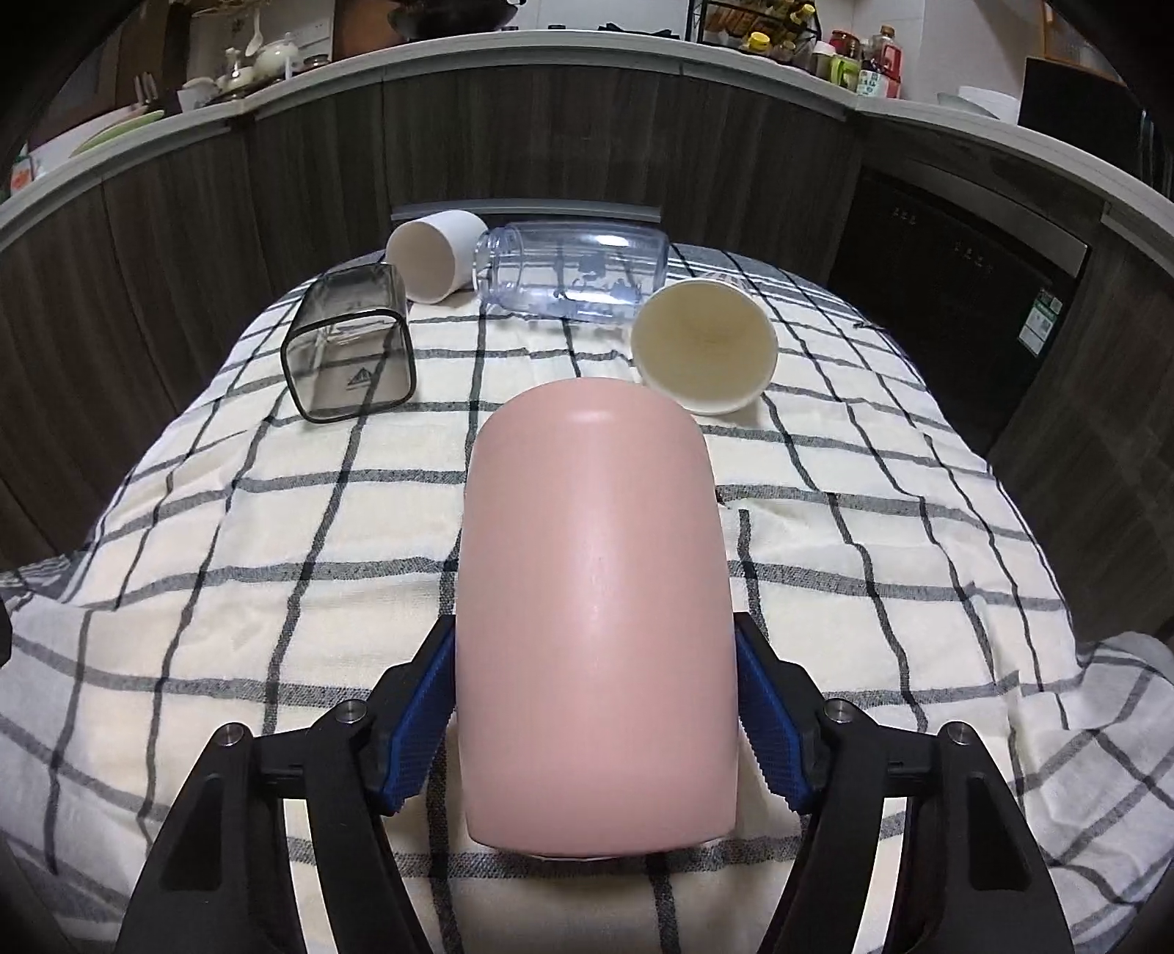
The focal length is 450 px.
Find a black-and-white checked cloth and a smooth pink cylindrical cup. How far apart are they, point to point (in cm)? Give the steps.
Black-and-white checked cloth: at (275, 558), depth ≈ 15.0 cm
Smooth pink cylindrical cup: at (596, 677), depth ≈ 7.8 cm
Difference in the image plane ≈ 13.0 cm
Depth difference = 15.0 - 7.8 = 7.2 cm
Straight-line distance = √(difference in the image plane² + depth difference²) = √(13.0² + 7.2²) = 14.9 cm
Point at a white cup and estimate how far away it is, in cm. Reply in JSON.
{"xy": [430, 249], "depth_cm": 27.2}
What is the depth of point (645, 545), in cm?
9.1
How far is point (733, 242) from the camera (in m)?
0.84
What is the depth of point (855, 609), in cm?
15.7
